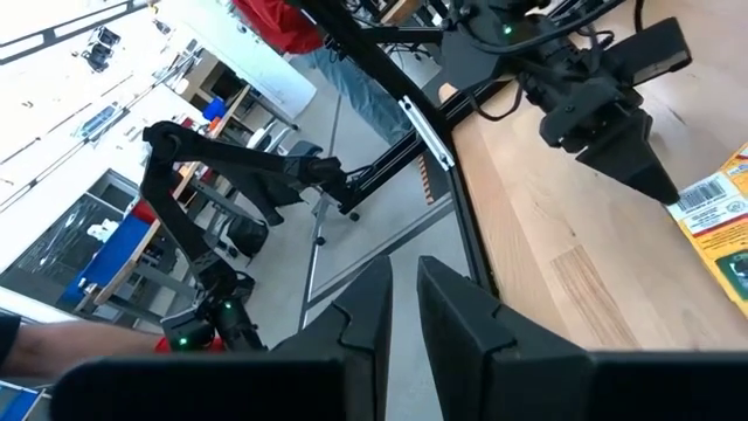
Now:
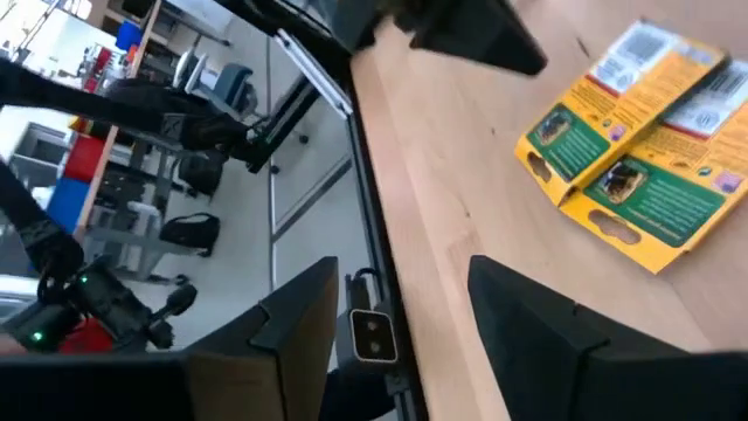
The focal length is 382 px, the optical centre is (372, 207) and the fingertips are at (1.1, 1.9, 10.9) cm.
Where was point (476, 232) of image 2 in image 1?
[581, 247]
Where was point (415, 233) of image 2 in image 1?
[516, 245]
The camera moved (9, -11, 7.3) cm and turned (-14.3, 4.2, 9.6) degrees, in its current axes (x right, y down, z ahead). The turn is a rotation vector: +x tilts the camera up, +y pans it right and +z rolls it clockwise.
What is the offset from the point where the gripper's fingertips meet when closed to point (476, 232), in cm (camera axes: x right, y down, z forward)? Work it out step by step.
Same point in image 1: (581, 247)
Lens distortion: small
Without the rotation = (581, 247) rotated by (14.3, -4.2, -9.6) degrees = (545, 119)
Disparity in y = 119 - 232 = -113 px
Pixels from centre = 119 - 207 = -88 px
Depth = (focal length * move down - pixels from centre * move ahead) / disparity = (382 * (-11) - (-88) * 7.3) / (-113) = (-4202 - (-642.4)) / (-113) = -3559.6 / (-113) = 31.5 cm
Right of the camera = (x - centre x) * depth / focal length = (476 - 372) * 31.5 / 382 = 8.6 cm
Down from the camera = (y - centre y) * depth / focal length = (232 - 207) * 31.5 / 382 = 2.1 cm
From the fingertips = (right, down, depth) - fingertips = (8.6, 2.1, 31.5) - (1.1, 1.9, 10.9) = (7.5, 0.2, 20.6) cm
Between the fingers? no
